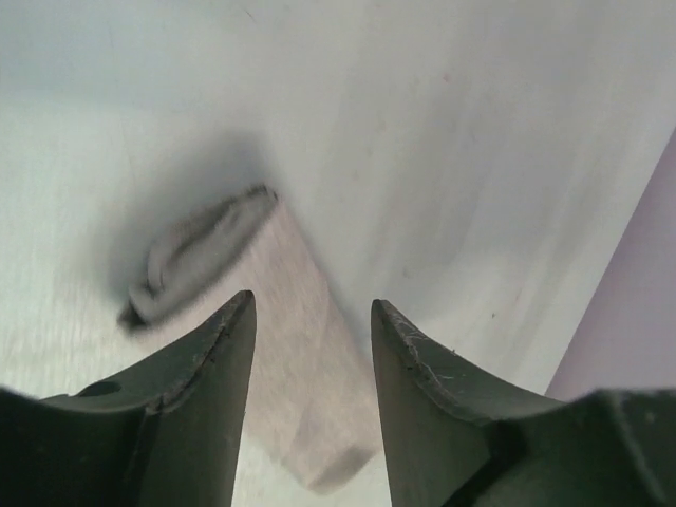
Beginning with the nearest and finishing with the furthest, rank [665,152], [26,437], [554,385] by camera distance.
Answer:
[26,437] → [665,152] → [554,385]

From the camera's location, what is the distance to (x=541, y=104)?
0.363 meters

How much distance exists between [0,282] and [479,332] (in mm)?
426

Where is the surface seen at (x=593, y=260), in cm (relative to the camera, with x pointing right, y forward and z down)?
(36.1, 65.7, 1.0)

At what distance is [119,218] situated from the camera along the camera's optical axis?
0.172 m

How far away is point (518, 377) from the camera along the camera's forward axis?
2.148 feet

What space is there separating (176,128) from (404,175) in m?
0.150

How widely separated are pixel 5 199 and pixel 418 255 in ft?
0.831

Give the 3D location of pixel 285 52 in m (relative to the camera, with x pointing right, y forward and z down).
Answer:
(-0.022, 0.192, -0.086)

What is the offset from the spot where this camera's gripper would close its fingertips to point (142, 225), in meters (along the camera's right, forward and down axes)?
(-0.071, 0.031, -0.030)

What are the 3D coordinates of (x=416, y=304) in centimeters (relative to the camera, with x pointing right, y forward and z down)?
(6.2, 36.3, 4.1)

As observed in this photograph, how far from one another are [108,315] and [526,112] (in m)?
0.323

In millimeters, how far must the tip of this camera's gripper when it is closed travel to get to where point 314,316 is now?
123

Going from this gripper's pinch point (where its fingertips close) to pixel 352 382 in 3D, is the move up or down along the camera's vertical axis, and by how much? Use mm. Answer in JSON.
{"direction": "down", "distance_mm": 73}

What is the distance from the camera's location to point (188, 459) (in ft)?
0.223

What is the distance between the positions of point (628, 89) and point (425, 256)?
32.1 centimetres

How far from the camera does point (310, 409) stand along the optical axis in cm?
30.0

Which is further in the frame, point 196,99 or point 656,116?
point 656,116

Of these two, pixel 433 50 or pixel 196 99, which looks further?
pixel 433 50

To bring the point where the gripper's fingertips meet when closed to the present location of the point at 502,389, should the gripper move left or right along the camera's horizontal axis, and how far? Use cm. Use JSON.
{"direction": "right", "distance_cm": 3.6}

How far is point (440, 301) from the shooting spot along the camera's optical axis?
389 mm

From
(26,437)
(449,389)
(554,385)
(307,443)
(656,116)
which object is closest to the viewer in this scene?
(26,437)

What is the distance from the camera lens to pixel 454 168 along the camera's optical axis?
31.8 centimetres

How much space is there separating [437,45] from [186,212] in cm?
16.8

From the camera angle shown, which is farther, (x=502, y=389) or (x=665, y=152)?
(x=665, y=152)

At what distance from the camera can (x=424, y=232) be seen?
327mm

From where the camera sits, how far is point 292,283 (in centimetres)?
24.7
